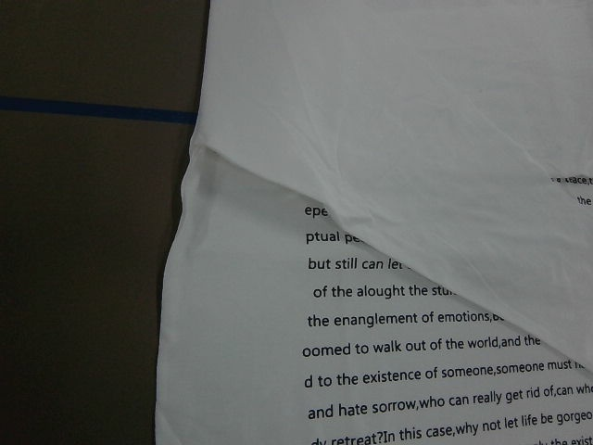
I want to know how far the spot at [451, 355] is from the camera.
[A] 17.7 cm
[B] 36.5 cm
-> [B]
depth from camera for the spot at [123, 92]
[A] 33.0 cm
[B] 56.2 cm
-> [A]
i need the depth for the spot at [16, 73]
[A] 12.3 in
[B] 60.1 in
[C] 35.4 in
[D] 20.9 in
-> [A]
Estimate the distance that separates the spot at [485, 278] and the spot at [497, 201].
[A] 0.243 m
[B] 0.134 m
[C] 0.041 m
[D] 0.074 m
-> [D]
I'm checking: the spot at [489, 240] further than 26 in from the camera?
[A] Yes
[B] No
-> [B]
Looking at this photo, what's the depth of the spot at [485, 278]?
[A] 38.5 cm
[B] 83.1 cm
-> [A]
